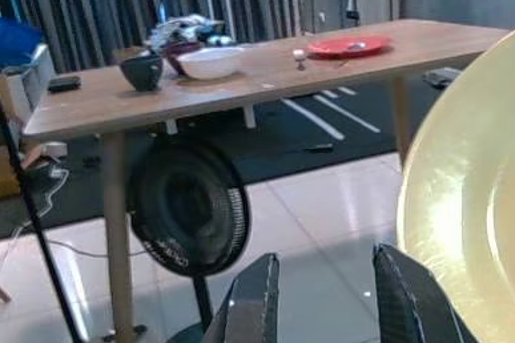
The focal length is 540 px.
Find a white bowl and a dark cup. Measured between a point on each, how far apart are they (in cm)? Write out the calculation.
White bowl: pixel (208, 63), depth ≈ 108.8 cm
Dark cup: pixel (143, 71), depth ≈ 108.0 cm
Gap in the image plane ≈ 13.1 cm
Depth gap = 108.8 - 108.0 = 0.8 cm
Straight-line distance = sqrt(gap in the image plane^2 + depth gap^2) = sqrt(13.1^2 + 0.8^2) = 13.1 cm
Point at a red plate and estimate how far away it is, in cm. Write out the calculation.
Location: (358, 44)
Opposite edges: (309, 49), (388, 44)
Span in pixels = sqrt((388 - 309)^2 + (49 - 44)^2) = 79 px
Physical span ≈ 17.6 cm
Distance = focal length * physical span / span in pixels = 540 * 17.6 / 79 = 120.3 cm
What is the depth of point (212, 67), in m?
1.096
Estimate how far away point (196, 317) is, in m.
1.433
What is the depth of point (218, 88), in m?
1.046
